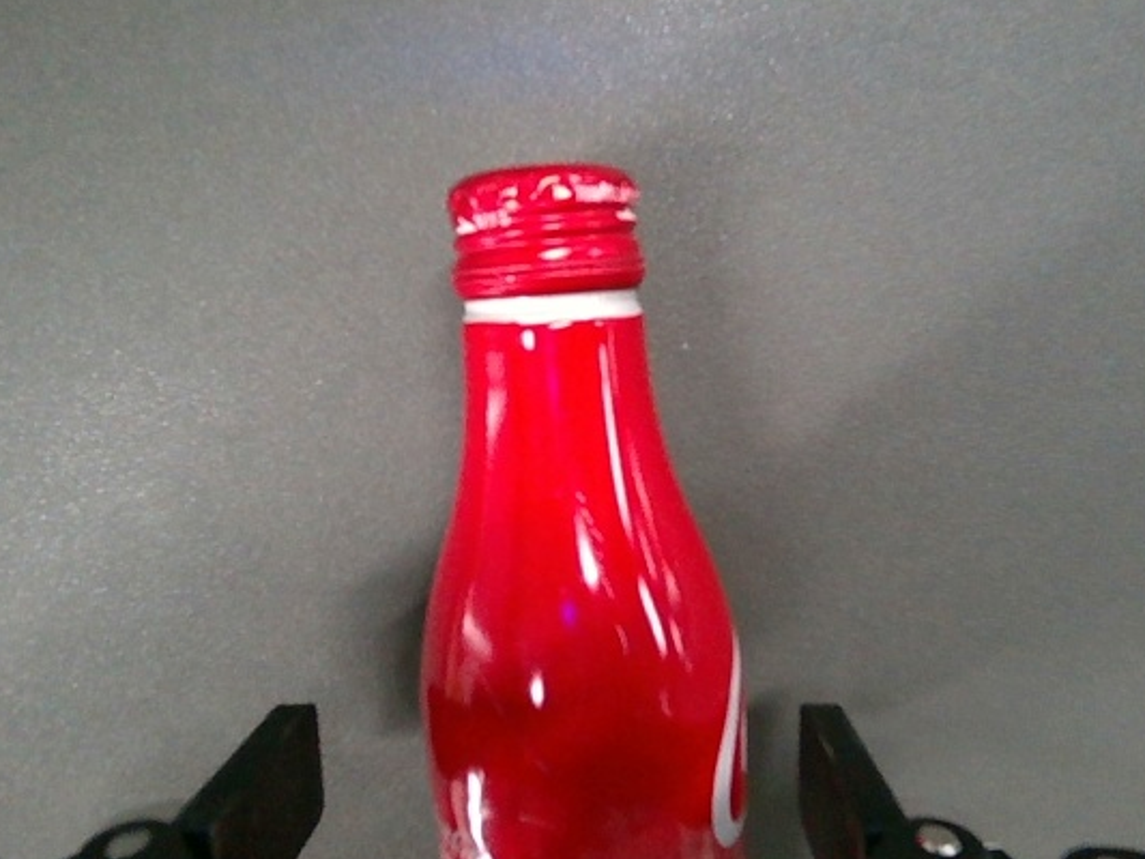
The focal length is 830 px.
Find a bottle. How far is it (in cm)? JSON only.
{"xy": [581, 660], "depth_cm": 11.1}
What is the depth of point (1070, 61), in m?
0.15
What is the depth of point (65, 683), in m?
0.16
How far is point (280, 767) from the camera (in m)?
0.12
